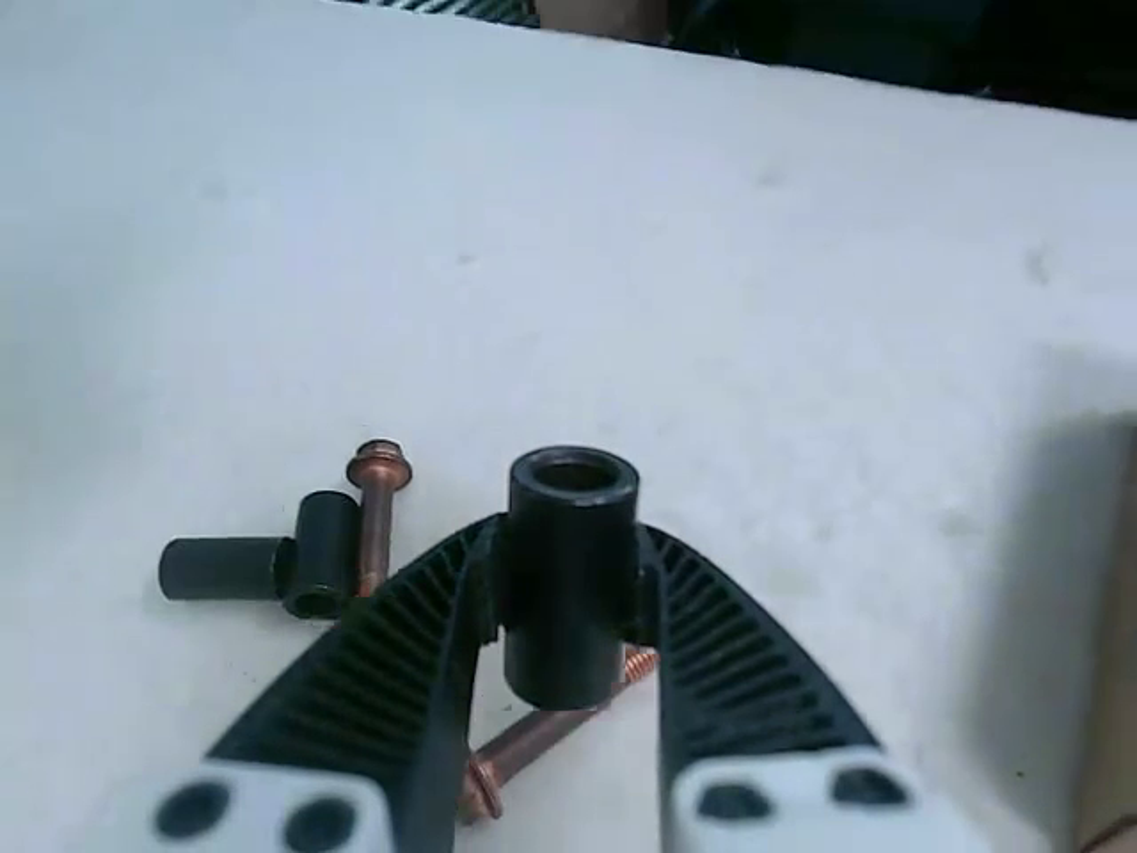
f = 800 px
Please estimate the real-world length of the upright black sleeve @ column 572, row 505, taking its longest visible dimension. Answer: about 4.2 centimetres
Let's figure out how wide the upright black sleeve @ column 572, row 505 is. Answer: about 2.1 centimetres
